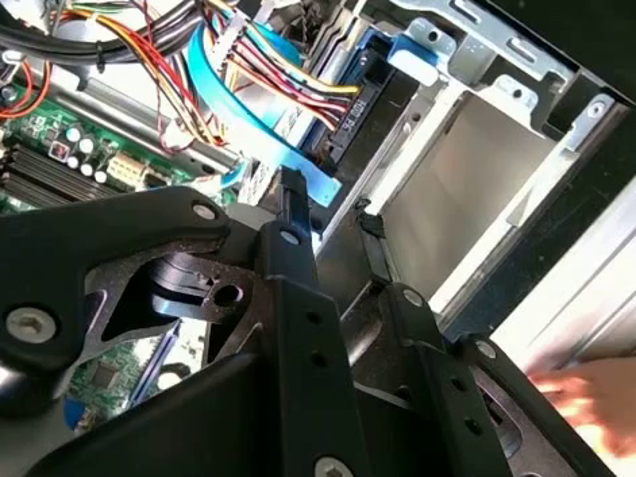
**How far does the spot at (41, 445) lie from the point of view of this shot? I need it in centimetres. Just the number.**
6.3

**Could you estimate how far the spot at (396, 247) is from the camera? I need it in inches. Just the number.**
13.1

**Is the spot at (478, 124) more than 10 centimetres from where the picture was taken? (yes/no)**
yes

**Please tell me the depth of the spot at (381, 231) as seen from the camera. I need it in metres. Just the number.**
0.160

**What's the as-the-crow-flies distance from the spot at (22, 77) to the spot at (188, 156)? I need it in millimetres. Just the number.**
107

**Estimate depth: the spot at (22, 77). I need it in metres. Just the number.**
0.308

